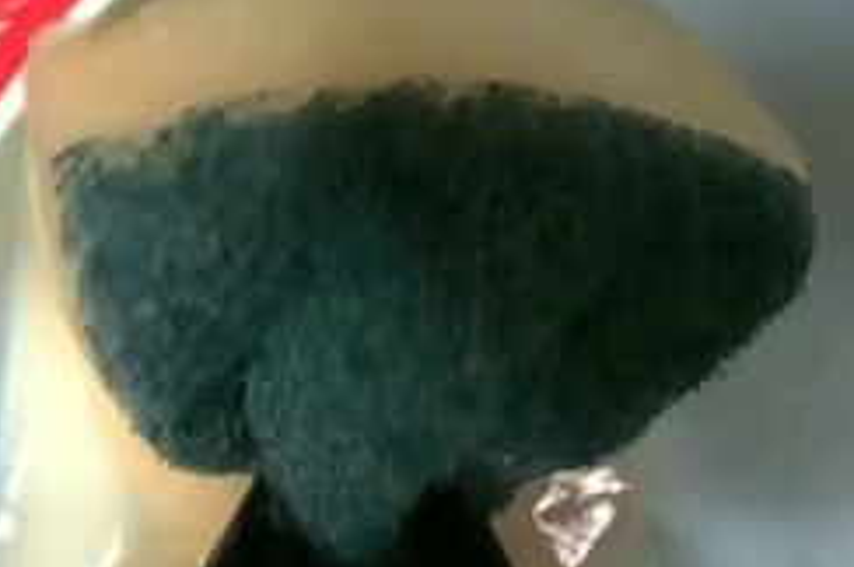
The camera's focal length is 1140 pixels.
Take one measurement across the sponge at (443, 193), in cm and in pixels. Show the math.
True size ≈ 6.0 cm
Endpoints: (96, 357), (720, 64)
Apparent size = sqrt((720 - 96)^2 + (357 - 64)^2) = 689 px
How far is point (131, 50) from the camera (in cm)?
8.9
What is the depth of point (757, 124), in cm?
10.5
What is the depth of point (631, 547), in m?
0.11
